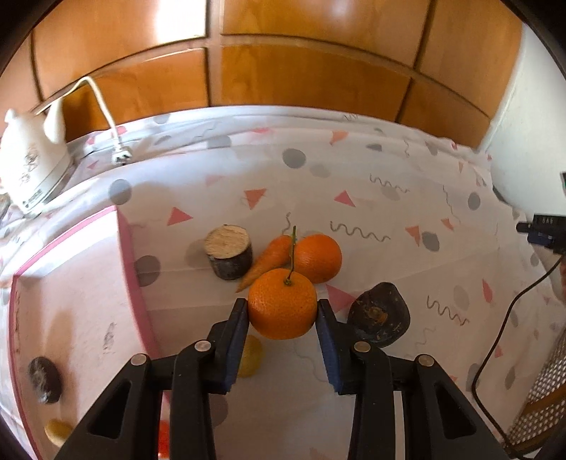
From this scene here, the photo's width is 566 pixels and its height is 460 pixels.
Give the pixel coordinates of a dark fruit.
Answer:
(45, 380)

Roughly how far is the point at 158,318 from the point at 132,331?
0.98 inches

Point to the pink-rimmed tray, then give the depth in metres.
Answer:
(130,269), 0.142 metres

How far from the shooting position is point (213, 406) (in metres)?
0.10

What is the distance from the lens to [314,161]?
0.923ft

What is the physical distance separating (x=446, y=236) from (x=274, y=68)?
0.37m

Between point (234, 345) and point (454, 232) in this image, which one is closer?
point (234, 345)

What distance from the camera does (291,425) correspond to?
0.10 metres

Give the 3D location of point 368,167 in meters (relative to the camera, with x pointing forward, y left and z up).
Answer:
(0.295, -0.125, 0.094)

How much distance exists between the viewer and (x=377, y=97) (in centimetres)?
35.8

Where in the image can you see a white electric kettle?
(32, 170)

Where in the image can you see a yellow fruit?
(251, 360)

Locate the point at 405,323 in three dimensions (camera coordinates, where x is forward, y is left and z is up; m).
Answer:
(0.130, -0.089, -0.066)

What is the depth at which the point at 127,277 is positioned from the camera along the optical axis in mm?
127

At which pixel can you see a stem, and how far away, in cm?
(292,255), 16.5 cm

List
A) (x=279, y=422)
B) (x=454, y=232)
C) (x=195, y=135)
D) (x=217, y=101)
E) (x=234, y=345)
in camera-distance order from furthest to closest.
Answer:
(x=217, y=101), (x=195, y=135), (x=454, y=232), (x=279, y=422), (x=234, y=345)

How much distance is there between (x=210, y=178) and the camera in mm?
243

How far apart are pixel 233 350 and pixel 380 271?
163 mm

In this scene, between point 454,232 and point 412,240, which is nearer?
point 412,240

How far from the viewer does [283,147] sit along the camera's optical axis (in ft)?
0.90

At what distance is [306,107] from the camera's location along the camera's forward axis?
1.201 ft

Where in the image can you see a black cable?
(496, 341)

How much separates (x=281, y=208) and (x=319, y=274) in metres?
0.09
